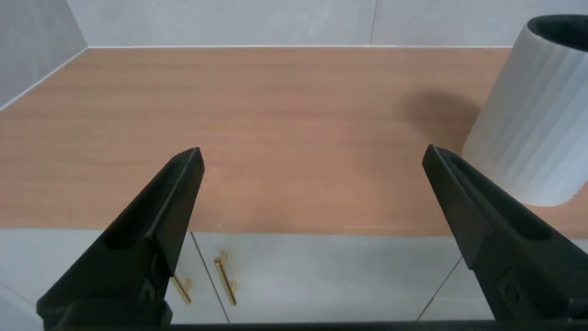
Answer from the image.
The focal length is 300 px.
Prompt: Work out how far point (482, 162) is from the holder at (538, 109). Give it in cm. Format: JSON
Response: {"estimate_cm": 9.6}

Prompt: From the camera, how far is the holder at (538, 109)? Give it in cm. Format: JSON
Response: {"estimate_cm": 31.3}

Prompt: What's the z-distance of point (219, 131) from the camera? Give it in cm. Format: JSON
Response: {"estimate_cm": 51.2}

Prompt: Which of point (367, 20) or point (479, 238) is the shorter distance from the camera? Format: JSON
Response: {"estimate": "point (479, 238)"}

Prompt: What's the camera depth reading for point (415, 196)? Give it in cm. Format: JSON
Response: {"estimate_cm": 39.8}

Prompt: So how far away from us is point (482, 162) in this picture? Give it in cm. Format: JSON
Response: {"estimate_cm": 39.2}

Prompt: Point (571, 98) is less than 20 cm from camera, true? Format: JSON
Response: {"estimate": false}

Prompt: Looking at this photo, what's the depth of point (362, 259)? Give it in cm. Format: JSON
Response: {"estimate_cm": 41.8}

